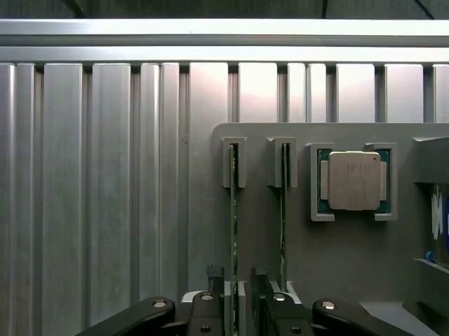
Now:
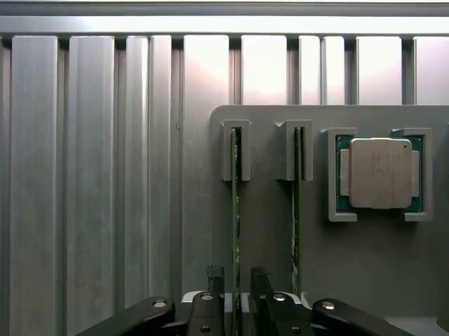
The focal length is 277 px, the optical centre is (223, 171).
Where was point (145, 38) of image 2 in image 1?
[157, 65]
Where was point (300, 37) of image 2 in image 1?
[289, 64]
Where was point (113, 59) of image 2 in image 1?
[129, 82]
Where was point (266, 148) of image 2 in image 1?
[259, 159]
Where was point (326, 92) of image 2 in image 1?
[311, 109]
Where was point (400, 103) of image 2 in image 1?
[372, 120]
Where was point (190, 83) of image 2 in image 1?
[195, 103]
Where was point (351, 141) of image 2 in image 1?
[330, 153]
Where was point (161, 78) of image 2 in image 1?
[170, 98]
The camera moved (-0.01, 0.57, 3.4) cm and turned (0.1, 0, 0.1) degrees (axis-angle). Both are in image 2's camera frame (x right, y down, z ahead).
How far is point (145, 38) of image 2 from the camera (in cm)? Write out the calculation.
Match in image 1: (157, 65)
Lens distortion: small
Without the rotation = (157, 65) rotated by (-0.1, 0, -0.1) degrees = (157, 66)
Disparity in y = 66 - 38 = 28 px
Pixels from centre = 66 - 171 = -105 px
Depth = (focal length * move down - pixels from centre * move ahead) / disparity = (277 * 0.57 - (-105) * 3.4) / 28 = (157.89 - (-357)) / 28 = 514.89 / 28 = 18.4 cm
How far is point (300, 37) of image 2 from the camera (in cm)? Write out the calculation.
Match in image 1: (289, 64)
Lens distortion: small
Without the rotation = (289, 64) rotated by (-0.1, 0, -0.1) degrees = (289, 64)
Disparity in y = 64 - 37 = 27 px
Pixels from centre = 64 - 171 = -107 px
Depth = (focal length * move down - pixels from centre * move ahead) / disparity = (277 * 0.57 - (-107) * 3.4) / 27 = (157.89 - (-363.8)) / 27 = 521.69 / 27 = 19.3 cm
